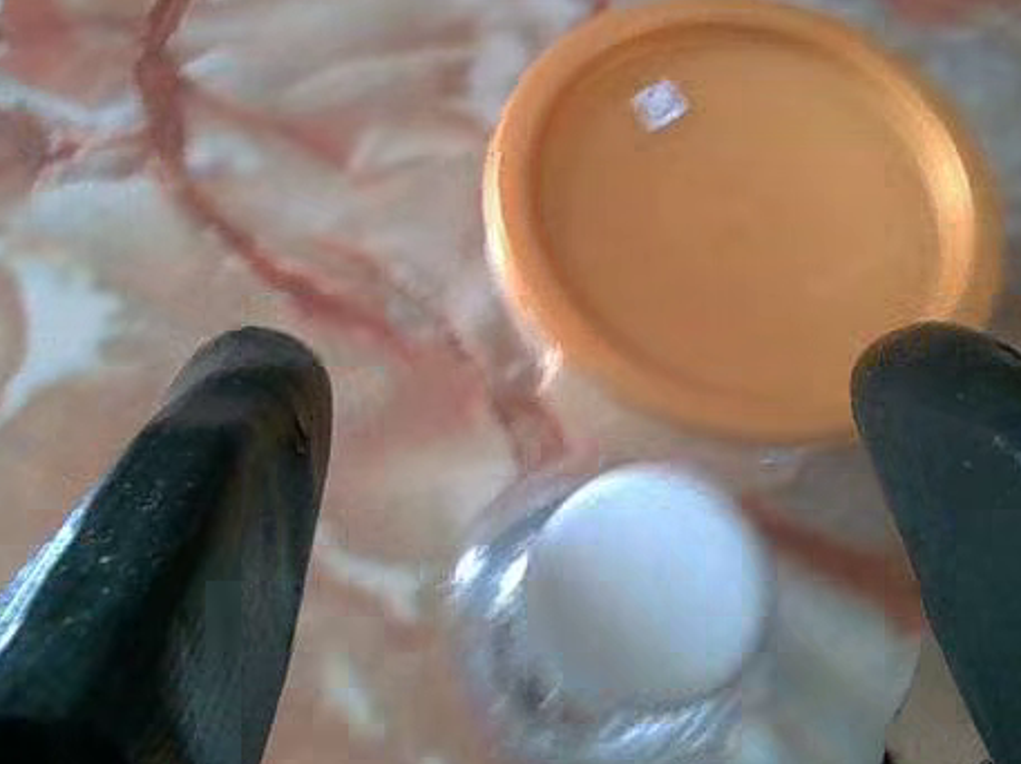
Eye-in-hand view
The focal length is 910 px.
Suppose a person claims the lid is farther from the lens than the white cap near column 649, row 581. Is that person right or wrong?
right
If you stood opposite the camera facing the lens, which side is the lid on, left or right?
left
